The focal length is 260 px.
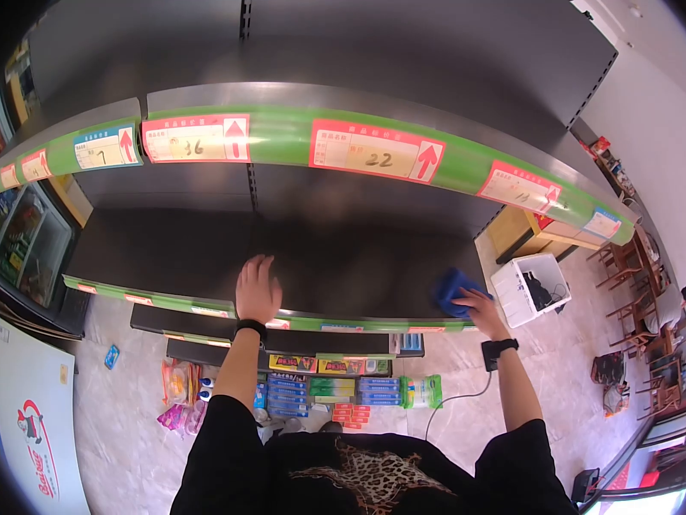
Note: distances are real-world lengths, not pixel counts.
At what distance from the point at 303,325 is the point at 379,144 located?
1.393ft

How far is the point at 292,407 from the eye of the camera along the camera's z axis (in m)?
1.147

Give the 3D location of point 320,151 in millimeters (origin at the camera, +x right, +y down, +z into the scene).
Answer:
(-16, -71, 166)

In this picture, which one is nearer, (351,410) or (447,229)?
(447,229)

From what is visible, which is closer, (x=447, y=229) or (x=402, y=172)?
(x=402, y=172)

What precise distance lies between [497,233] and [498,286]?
46.1cm

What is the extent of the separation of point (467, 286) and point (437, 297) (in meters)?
0.091

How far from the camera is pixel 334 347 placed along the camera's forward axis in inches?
34.86

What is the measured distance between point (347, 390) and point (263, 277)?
100.4 centimetres

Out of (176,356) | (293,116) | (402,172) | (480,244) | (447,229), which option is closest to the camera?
(293,116)

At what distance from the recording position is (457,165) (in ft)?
0.563

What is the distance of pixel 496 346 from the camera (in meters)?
0.431

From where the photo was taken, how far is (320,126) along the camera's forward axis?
15.3cm

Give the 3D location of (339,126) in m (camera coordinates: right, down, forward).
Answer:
(-0.003, -0.084, 0.154)

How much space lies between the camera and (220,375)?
323 mm

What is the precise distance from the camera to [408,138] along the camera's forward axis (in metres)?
0.159

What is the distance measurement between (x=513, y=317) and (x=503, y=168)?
1773 mm

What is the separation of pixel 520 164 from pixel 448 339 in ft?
5.113

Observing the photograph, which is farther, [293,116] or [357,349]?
[357,349]

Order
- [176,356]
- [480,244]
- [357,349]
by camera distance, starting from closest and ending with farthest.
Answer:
[357,349] → [176,356] → [480,244]

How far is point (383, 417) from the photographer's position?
119.4cm

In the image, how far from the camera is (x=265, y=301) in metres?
0.472

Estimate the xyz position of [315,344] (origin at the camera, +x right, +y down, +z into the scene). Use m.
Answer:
(-0.098, 0.299, 0.878)
